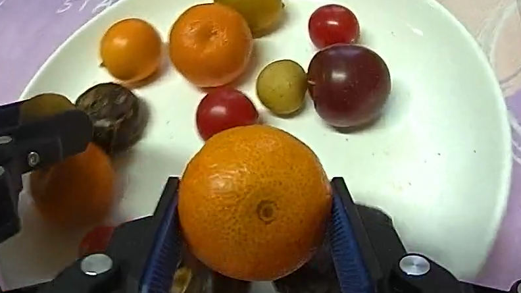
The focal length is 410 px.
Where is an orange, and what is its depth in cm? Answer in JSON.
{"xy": [254, 202], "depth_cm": 9.4}
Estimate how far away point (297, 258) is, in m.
0.098
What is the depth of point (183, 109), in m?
0.222
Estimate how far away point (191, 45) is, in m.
0.205
